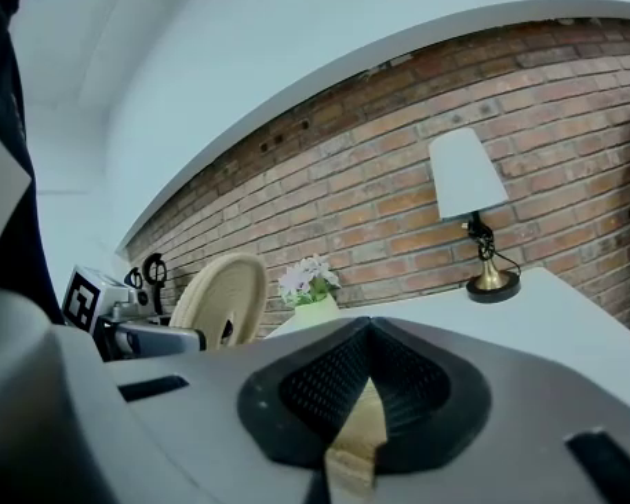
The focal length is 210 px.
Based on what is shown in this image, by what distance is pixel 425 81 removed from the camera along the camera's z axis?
41.3 cm

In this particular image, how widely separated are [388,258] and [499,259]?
32.2cm

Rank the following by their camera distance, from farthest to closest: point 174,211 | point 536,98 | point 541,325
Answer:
point 174,211 → point 536,98 → point 541,325

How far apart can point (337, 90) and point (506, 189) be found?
60.6cm

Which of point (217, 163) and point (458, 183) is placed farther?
point (217, 163)

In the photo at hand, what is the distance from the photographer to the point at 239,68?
563 millimetres

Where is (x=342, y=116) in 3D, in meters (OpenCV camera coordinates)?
(0.070, -0.426, 0.569)

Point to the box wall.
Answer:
(357, 435)

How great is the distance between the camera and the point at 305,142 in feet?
2.157

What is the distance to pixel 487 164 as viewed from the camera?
11.81 inches

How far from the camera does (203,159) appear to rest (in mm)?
812

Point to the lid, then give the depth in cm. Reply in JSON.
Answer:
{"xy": [218, 299], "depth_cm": 26.3}

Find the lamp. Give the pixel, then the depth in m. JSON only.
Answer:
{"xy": [469, 193], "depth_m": 0.322}

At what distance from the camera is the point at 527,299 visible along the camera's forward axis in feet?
0.945

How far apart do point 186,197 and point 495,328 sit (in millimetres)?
1398

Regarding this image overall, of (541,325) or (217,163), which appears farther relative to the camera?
(217,163)

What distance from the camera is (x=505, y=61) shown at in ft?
0.882

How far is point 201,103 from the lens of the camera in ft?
2.241

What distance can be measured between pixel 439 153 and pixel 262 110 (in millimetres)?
558

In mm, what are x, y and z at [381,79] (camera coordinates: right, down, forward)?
(175, -522, 476)
